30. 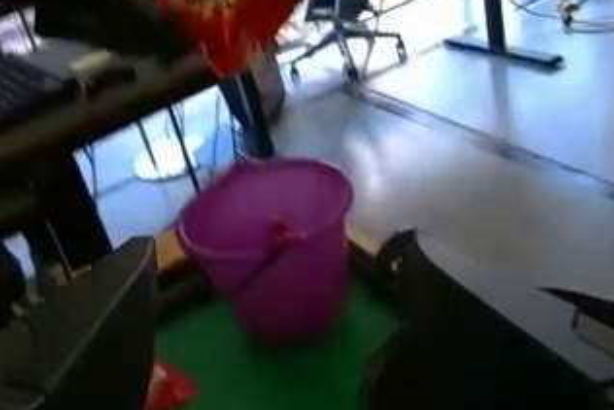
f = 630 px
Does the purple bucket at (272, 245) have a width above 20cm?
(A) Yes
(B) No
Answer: (B)
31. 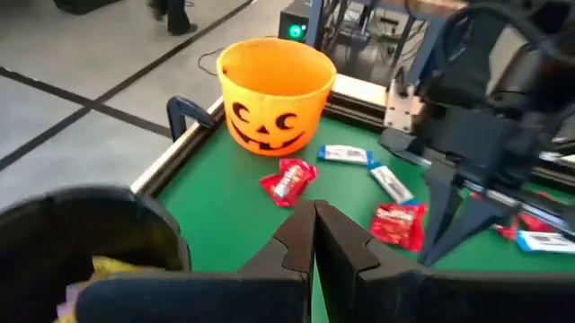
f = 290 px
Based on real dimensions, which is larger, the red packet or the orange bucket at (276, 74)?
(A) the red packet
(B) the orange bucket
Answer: (B)
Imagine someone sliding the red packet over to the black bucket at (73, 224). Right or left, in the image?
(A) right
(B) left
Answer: (B)
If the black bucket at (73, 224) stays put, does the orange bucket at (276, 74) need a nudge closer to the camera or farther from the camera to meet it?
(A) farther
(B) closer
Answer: (B)
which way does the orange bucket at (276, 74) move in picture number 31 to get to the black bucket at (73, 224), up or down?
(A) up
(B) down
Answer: (B)
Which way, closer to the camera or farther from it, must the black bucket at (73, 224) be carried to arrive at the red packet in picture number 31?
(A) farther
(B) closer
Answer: (A)
